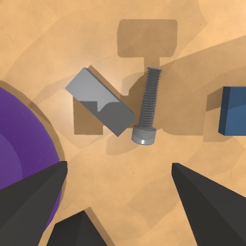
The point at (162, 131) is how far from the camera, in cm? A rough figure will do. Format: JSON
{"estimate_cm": 22}

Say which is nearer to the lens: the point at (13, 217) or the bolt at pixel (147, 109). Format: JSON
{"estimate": "point at (13, 217)"}

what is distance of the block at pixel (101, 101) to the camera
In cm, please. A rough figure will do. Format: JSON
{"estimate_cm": 19}

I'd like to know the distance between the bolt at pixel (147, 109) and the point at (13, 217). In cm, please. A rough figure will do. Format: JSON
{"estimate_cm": 15}

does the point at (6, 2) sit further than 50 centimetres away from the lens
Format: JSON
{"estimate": false}

